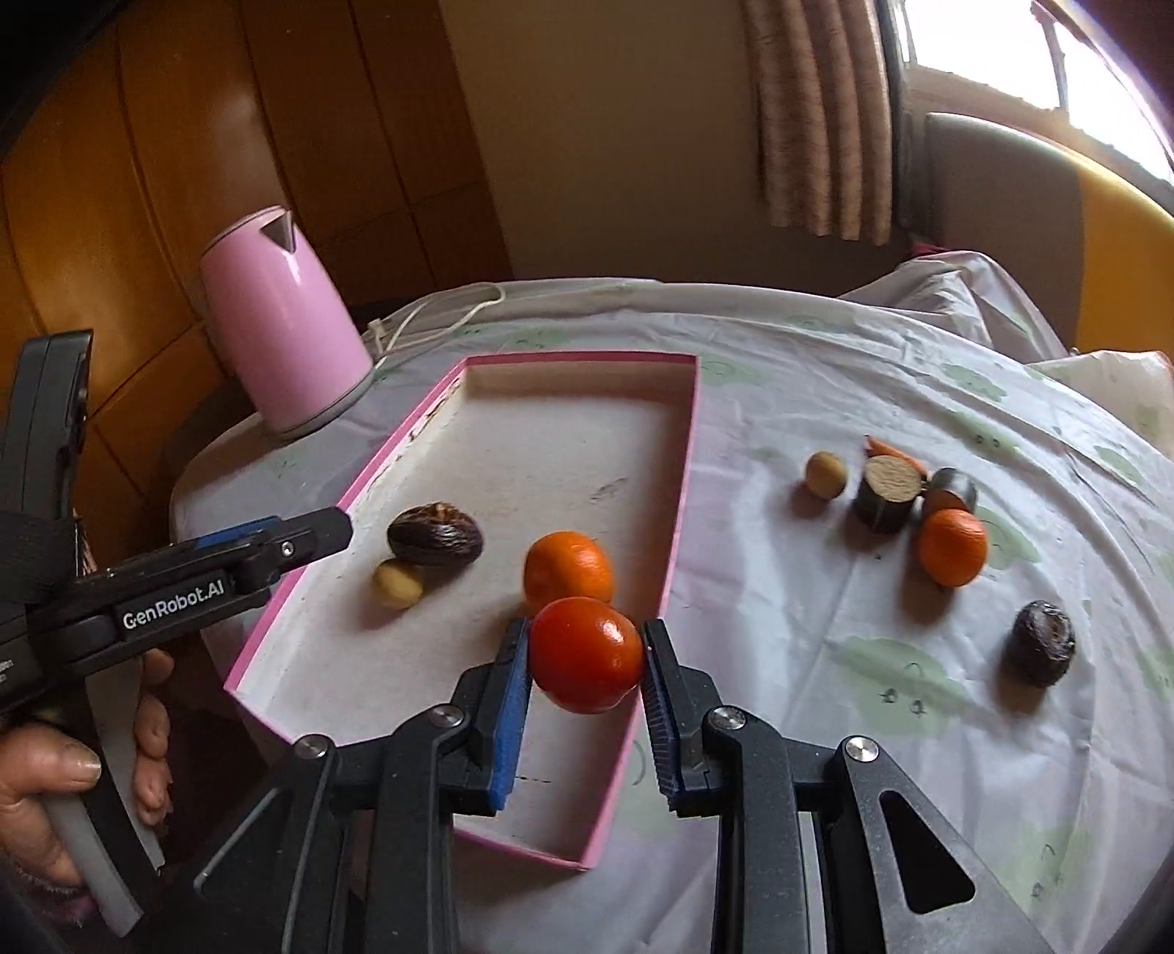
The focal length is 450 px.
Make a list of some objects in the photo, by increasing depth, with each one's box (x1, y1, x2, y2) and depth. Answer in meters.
orange fruit: [917, 509, 988, 588]; 0.158 m
orange fruit: [523, 531, 614, 613]; 0.175 m
dark green vegetable piece: [387, 502, 484, 568]; 0.207 m
white tray: [226, 352, 699, 868]; 0.295 m
pink electric kettle: [200, 206, 373, 440]; 0.339 m

